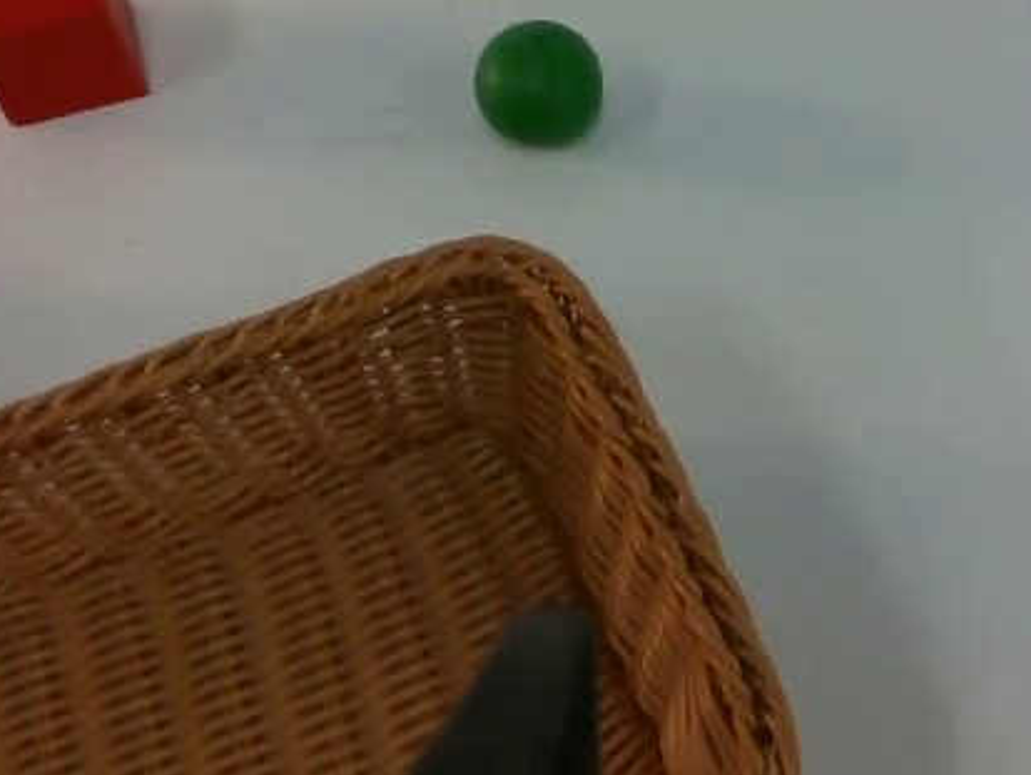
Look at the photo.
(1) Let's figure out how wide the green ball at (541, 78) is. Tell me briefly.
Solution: In reality, the green ball at (541, 78) is 1.8 inches wide.
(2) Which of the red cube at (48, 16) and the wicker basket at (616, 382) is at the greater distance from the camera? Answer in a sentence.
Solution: Of the red cube at (48, 16) and the wicker basket at (616, 382), the one sitting further away is the red cube.
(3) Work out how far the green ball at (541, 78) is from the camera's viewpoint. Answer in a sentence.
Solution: The distance from the camera to the green ball at (541, 78) is 20.4 inches.
